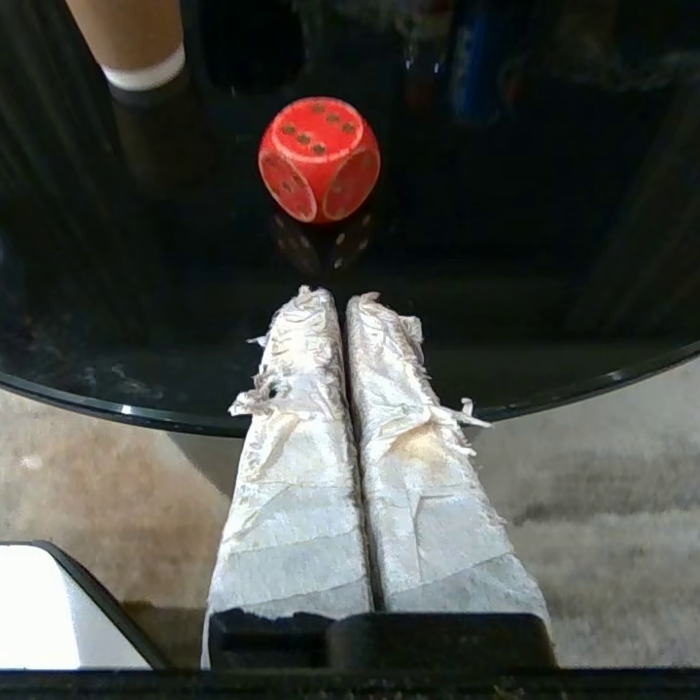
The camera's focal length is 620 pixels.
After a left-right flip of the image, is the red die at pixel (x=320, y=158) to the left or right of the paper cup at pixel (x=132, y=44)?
left

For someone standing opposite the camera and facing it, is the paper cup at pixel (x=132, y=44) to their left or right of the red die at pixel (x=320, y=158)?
right

